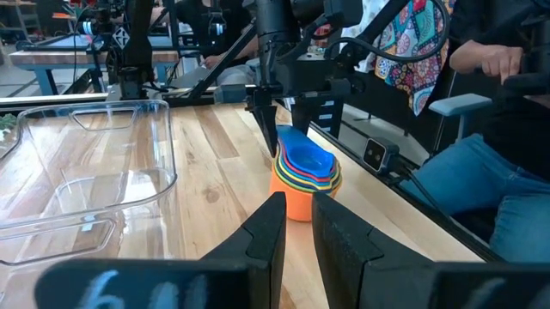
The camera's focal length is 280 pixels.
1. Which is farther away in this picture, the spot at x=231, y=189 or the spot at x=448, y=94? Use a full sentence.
Seen from the camera, of the spot at x=231, y=189 and the spot at x=448, y=94 the further one is the spot at x=448, y=94.
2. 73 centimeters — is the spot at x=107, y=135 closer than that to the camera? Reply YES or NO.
YES
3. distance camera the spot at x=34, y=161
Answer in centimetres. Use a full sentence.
Along the camera's viewing axis, the spot at x=34, y=161 is 44 centimeters out.
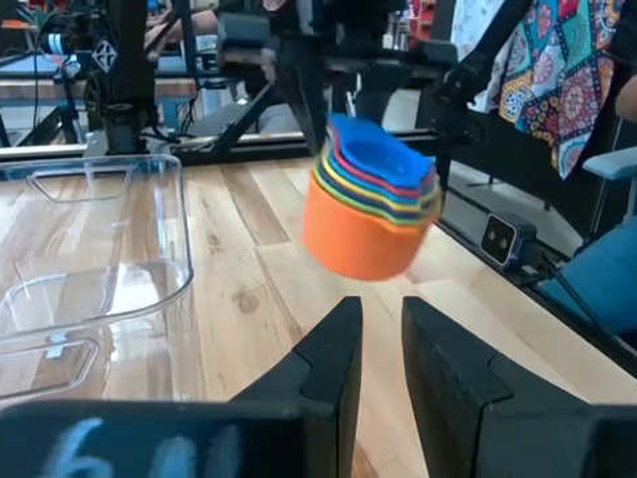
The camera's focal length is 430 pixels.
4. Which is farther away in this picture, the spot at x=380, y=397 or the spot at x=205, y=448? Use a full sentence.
Seen from the camera, of the spot at x=380, y=397 and the spot at x=205, y=448 the further one is the spot at x=380, y=397.
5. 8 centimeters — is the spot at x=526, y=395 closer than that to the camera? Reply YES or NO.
YES
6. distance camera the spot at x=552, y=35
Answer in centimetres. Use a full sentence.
Along the camera's viewing axis, the spot at x=552, y=35 is 234 centimeters out.
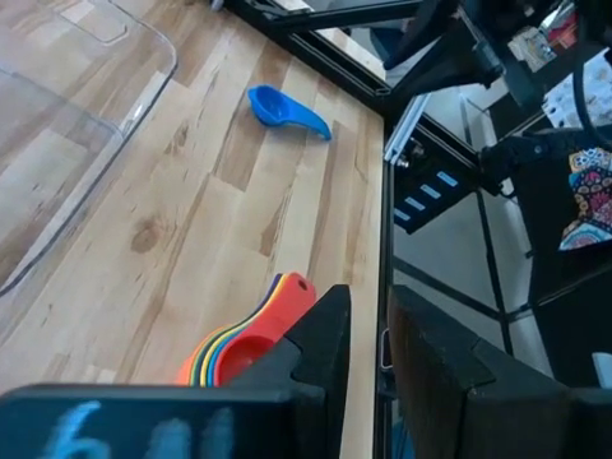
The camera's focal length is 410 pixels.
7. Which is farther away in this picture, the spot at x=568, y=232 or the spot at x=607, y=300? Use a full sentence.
Seen from the camera, of the spot at x=568, y=232 and the spot at x=607, y=300 the further one is the spot at x=568, y=232.
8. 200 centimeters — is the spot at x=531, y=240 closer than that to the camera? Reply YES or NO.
NO
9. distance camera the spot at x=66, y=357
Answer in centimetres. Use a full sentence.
Along the camera's viewing axis, the spot at x=66, y=357 is 28 centimeters out.
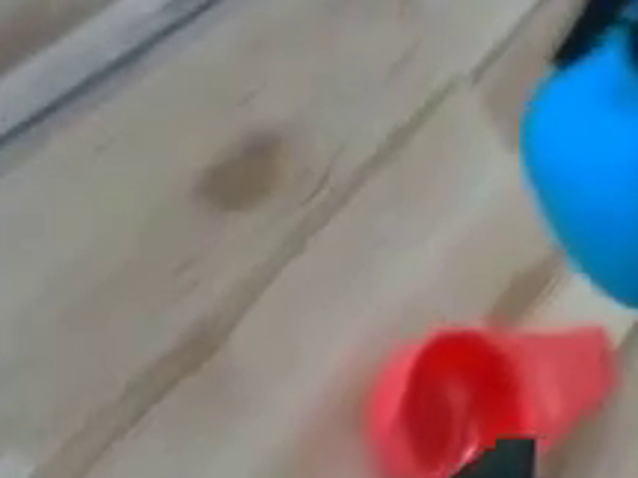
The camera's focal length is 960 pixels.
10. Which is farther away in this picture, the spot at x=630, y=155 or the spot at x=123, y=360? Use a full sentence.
Seen from the camera, of the spot at x=630, y=155 and the spot at x=123, y=360 the further one is the spot at x=123, y=360.
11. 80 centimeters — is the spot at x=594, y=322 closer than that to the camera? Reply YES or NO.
YES
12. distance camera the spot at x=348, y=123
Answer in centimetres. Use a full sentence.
Along the camera's viewing axis, the spot at x=348, y=123 is 36 centimeters out.
